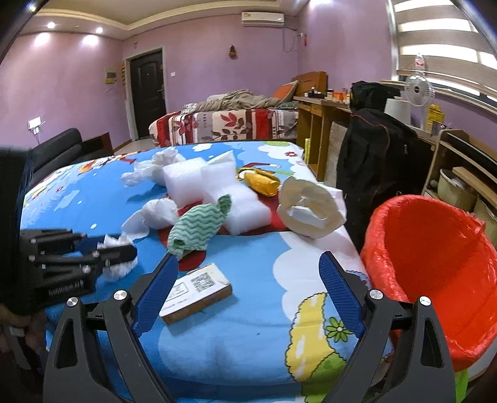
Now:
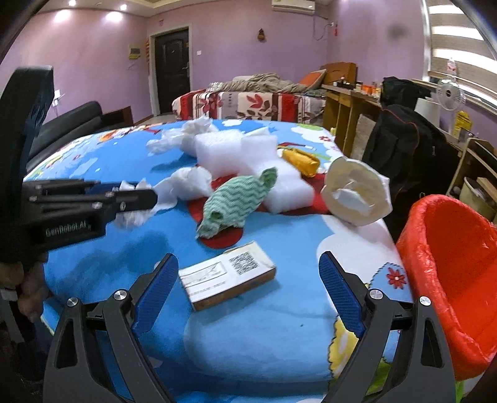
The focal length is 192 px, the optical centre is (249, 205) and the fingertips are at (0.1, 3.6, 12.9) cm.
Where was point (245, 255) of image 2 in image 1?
[204, 276]
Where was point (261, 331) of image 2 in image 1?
[222, 340]
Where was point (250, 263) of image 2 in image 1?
[208, 281]
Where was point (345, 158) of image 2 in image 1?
[296, 177]
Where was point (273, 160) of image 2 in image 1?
[232, 185]
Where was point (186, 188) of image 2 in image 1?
[154, 219]
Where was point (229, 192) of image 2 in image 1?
[189, 221]
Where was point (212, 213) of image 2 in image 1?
[174, 241]
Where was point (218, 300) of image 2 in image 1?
[183, 314]
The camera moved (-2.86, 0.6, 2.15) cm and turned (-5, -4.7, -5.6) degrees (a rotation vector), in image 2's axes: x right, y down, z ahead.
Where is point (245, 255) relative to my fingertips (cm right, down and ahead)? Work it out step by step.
Same point in image 1: (204, 276)
Lens distortion: too large to triangulate
Estimated depth ≈ 14.3 cm
Right of the camera ≈ -0.4 cm
Down from the camera ≈ 3.9 cm
Offset = (right, down, depth) - fingertips = (-0.4, 3.9, 14.3) - (0.1, 3.6, 12.9) = (-0.5, 0.3, 1.4) cm
Between the fingers? maybe
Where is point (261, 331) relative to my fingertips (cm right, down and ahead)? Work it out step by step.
Same point in image 1: (222, 340)
Lens distortion: too large to triangulate
Estimated depth ≈ 10.9 cm
Right of the camera ≈ 0.8 cm
Down from the camera ≈ 8.6 cm
Offset = (right, down, depth) - fingertips = (0.8, 8.6, 10.9) - (0.1, 3.6, 12.9) = (0.7, 5.0, -2.0) cm
Between the fingers? no
